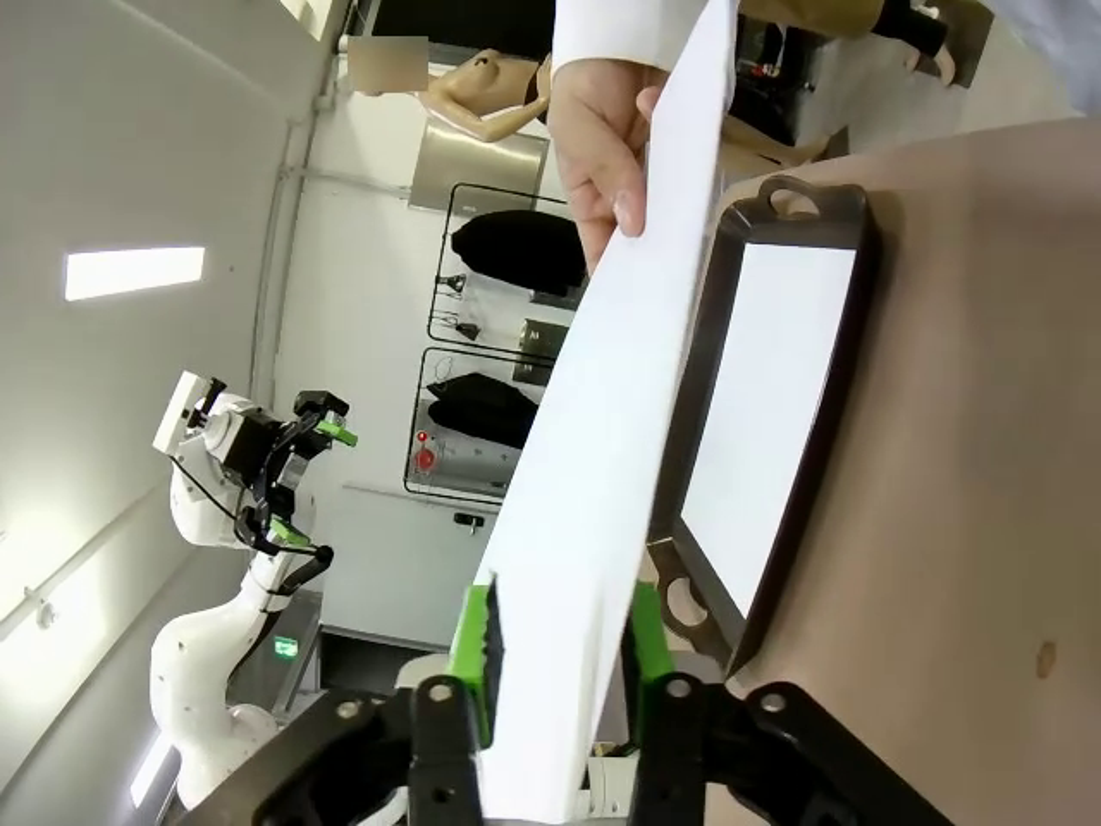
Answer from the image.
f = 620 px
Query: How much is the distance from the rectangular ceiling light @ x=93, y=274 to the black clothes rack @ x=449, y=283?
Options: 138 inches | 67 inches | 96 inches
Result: 96 inches
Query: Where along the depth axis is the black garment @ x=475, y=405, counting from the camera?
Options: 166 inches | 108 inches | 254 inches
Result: 166 inches
